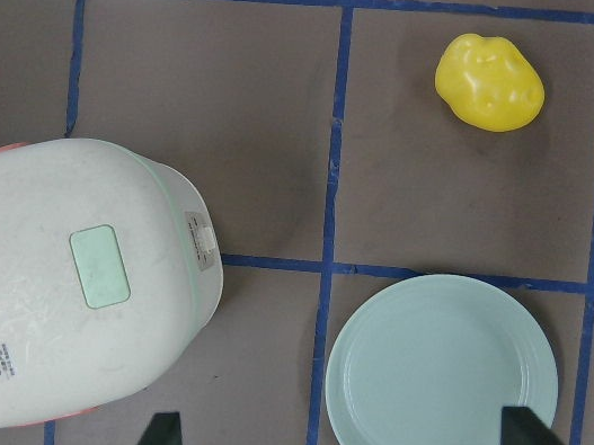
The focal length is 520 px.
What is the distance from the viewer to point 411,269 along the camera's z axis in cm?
48.0

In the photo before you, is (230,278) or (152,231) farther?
(230,278)

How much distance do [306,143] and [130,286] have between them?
235mm

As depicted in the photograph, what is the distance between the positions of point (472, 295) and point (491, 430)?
129mm

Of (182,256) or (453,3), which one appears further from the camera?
(453,3)

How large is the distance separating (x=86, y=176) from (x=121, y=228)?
36 millimetres

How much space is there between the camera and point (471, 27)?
0.472 m

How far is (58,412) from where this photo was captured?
319 millimetres

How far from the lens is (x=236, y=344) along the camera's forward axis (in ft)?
1.604

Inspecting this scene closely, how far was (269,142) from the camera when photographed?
48.3 cm

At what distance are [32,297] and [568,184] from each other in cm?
44.1

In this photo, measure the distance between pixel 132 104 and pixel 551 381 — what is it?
1.501ft

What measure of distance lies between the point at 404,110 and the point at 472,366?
0.795ft

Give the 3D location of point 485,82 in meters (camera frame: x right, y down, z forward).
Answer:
(0.154, -0.114, 0.424)

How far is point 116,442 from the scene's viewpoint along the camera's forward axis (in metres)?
0.496

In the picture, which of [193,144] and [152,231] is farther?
[193,144]

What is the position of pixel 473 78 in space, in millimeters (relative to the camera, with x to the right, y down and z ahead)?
(145, -118, 426)

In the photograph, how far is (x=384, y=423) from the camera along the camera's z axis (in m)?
0.476

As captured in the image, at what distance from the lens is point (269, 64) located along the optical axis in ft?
1.578

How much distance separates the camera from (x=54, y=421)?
0.498m

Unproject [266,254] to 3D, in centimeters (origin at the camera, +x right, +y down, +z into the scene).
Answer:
(-2.8, 2.9, 48.5)
